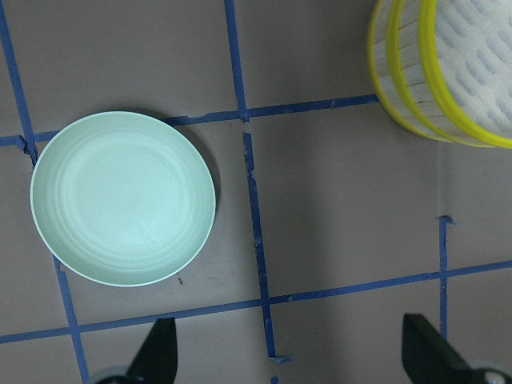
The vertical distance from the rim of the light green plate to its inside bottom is 1.6 cm.
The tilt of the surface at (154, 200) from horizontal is 1 deg.
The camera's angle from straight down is 13 deg.
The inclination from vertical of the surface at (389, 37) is 0 deg.
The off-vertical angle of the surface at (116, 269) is 66 deg.
